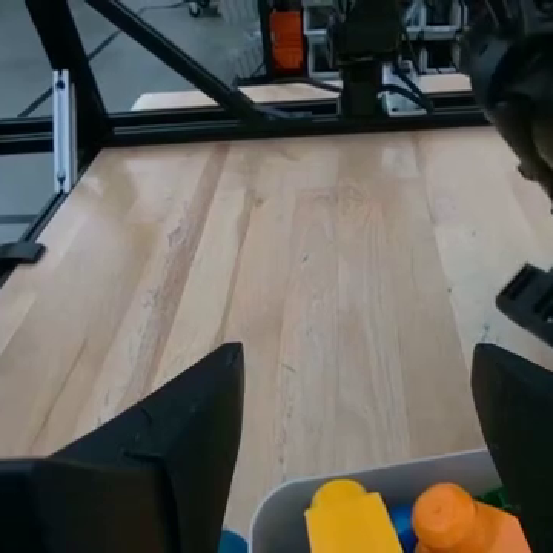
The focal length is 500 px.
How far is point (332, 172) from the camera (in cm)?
57.4
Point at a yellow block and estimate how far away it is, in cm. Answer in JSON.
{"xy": [347, 519], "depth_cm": 19.0}
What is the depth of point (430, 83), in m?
0.712
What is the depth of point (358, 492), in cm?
20.6
